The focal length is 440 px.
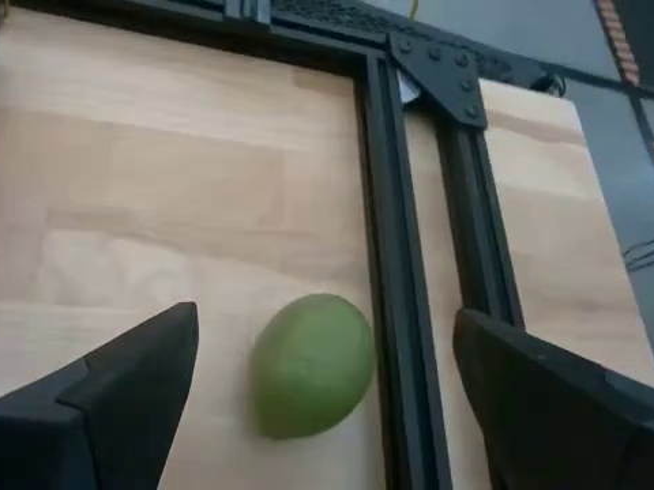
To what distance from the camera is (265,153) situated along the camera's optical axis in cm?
23.6

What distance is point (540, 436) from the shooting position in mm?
79

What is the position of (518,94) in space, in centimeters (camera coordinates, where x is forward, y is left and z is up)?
(33.1, -13.8, 10.9)

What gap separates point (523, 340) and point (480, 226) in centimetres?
16.7

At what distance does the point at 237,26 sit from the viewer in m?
0.242

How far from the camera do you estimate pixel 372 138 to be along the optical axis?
25.0 cm

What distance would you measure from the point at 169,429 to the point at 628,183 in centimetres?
195.8

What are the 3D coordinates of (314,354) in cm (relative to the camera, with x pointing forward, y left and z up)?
(16.4, 0.5, -4.1)

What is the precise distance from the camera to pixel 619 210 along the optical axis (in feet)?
5.235

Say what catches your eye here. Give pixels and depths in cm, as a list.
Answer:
- black frame rail (398, 272): 21.8 cm
- green lime (312, 364): 16.2 cm

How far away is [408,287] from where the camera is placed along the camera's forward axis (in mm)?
219

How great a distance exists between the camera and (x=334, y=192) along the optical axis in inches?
9.53

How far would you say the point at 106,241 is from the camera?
0.621 feet

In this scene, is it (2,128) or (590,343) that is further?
(590,343)

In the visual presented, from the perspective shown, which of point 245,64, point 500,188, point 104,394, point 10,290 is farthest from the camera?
point 500,188

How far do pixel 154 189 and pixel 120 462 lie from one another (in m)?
0.162

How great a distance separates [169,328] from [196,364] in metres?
0.108

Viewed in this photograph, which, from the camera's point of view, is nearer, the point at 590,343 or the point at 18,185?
the point at 18,185
